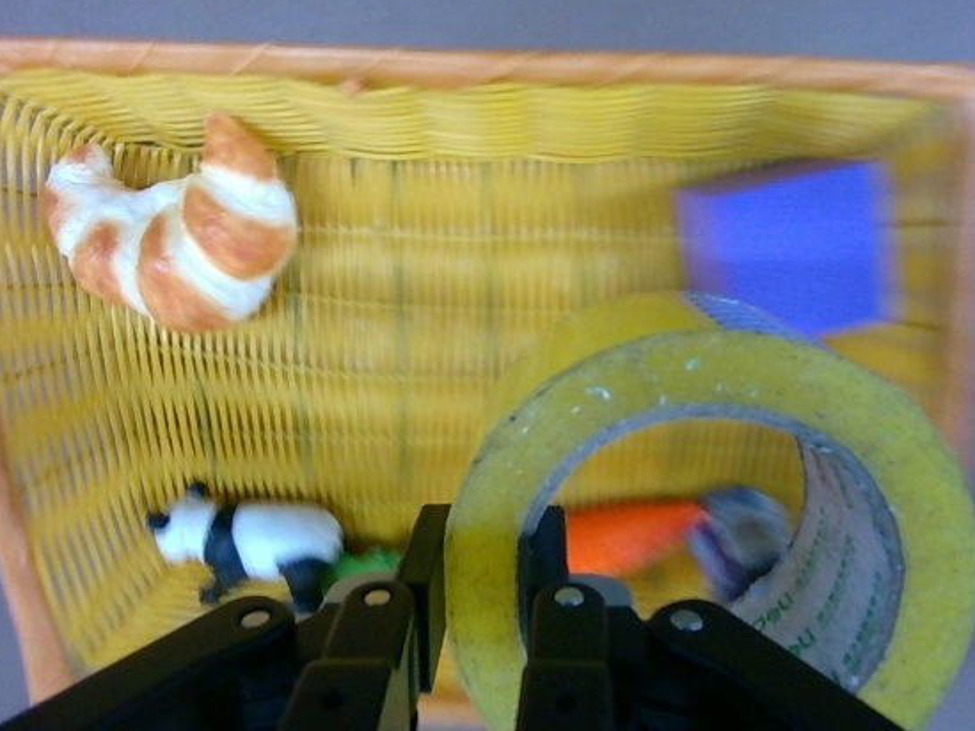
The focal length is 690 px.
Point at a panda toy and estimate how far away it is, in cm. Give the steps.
Pixel: (256, 540)
Endpoints: (155, 533), (331, 568)
Size in the image = sqrt((331 - 155)**2 + (568 - 533)**2) = 179 px
Real size ~ 8.5 cm
Depth = focal length * real size / size in the image = 690 * 8.5 / 179 = 32.8 cm
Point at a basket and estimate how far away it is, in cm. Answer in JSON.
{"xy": [482, 190], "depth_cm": 31.3}
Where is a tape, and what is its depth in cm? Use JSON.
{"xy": [872, 593], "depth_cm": 14.9}
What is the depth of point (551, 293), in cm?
32.2
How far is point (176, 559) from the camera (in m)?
0.32
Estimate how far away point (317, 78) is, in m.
0.25
